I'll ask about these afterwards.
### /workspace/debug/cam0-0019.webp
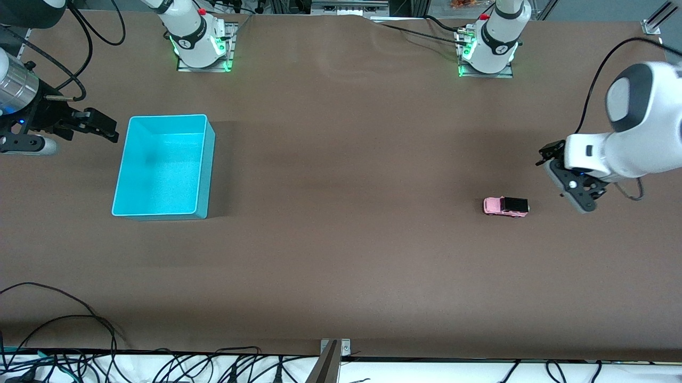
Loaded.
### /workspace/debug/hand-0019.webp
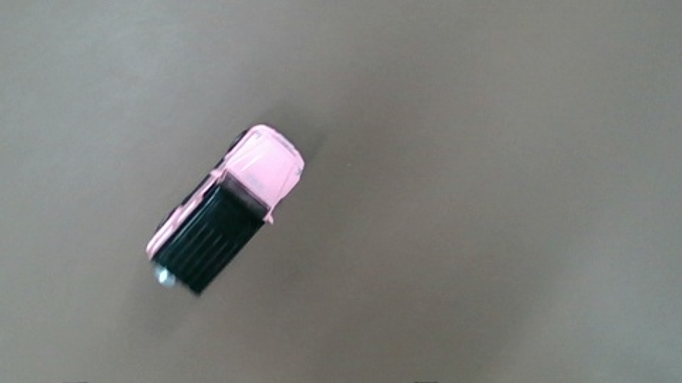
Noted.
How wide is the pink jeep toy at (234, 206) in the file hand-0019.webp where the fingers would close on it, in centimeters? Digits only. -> 5
